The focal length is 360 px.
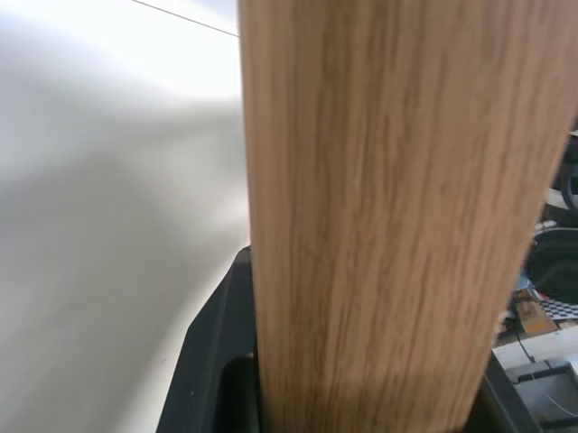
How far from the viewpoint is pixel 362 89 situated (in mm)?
44

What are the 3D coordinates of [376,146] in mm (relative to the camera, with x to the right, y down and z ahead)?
(12, -10, 47)

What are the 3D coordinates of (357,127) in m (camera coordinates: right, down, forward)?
(0.009, -0.012, 0.046)

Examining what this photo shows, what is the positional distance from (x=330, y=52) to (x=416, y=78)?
0.035ft

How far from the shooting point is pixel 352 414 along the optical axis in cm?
5.6

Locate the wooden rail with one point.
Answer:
(379, 217)

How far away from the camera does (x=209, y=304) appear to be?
0.071 metres

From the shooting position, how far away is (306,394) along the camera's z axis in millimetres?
55

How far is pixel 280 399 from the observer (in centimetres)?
5.7

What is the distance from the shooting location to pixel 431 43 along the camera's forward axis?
40 mm

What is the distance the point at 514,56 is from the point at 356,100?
0.061 feet

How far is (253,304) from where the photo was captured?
0.224 ft

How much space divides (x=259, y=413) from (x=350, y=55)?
0.058 meters

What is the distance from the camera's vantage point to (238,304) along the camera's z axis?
68 millimetres
